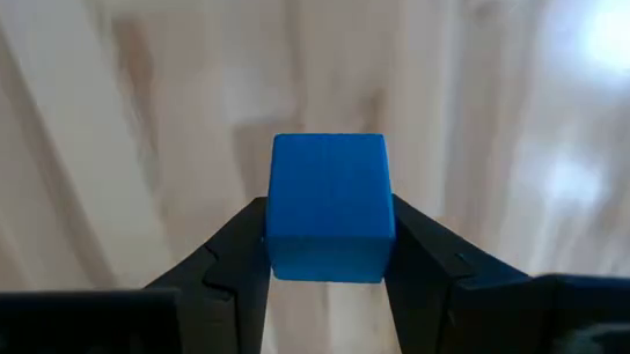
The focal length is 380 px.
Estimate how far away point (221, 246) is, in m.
0.07
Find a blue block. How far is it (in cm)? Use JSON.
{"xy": [330, 207], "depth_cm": 8.8}
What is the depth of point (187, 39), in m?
0.18
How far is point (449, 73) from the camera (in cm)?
22.2
